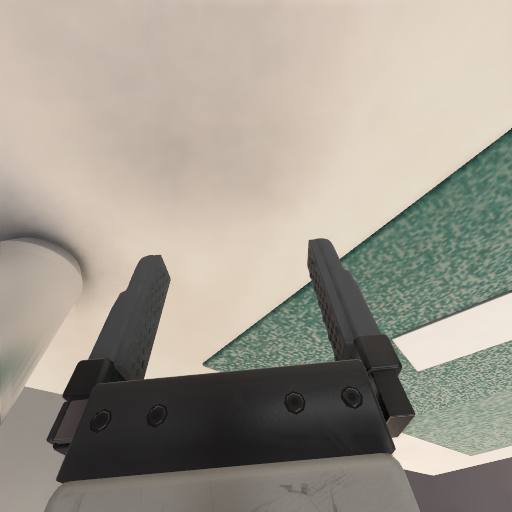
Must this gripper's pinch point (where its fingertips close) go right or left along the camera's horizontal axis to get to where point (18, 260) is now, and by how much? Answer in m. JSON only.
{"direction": "left", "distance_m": 0.124}

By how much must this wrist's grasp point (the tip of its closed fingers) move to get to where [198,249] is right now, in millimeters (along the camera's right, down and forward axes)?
(-31, -6, 56)

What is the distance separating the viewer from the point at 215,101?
129mm

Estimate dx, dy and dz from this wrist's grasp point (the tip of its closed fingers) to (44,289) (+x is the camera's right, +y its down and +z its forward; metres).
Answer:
(-0.111, 0.017, 0.021)

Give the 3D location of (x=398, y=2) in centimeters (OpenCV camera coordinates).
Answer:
(5.9, -10.4, 11.0)

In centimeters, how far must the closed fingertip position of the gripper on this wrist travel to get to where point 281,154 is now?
6.5

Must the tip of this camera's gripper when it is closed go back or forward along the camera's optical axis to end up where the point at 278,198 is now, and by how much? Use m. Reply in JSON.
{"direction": "forward", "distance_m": 0.034}

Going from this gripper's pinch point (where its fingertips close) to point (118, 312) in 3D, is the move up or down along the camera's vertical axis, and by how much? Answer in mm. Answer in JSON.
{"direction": "down", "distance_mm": 19}

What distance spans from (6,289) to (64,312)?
0.035m

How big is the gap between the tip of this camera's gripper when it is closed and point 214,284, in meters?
0.085

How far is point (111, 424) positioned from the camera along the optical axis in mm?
60

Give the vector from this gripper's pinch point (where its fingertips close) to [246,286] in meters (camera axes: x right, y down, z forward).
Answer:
(0.002, 0.023, 0.083)

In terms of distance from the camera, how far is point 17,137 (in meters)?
0.134

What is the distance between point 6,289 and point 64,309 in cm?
3.3

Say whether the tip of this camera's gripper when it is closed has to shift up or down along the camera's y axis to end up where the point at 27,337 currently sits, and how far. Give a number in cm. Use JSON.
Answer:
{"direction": "down", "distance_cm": 4.0}

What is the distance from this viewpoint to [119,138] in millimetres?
137

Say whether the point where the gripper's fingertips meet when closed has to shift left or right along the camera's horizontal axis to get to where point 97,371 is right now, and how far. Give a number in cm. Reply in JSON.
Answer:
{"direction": "left", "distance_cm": 3.7}

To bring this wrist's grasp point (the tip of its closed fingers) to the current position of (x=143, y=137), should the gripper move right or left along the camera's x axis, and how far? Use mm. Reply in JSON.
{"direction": "left", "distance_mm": 49}

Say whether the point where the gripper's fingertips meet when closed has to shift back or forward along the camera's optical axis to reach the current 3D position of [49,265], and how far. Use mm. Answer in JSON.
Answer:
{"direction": "forward", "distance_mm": 29}

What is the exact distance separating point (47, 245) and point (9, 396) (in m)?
0.086
